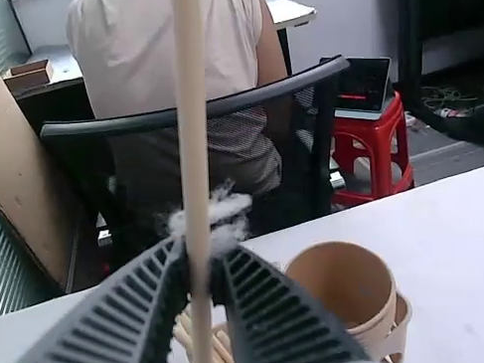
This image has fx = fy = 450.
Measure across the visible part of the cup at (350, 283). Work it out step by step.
Physical size ≈ 7.7 cm
Opposite edges: (313, 247), (393, 325)
Size in pixels = √((393 - 313)² + (325 - 247)²) = 112 px
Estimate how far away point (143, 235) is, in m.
0.923
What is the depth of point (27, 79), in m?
1.680
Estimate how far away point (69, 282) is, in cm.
145.7
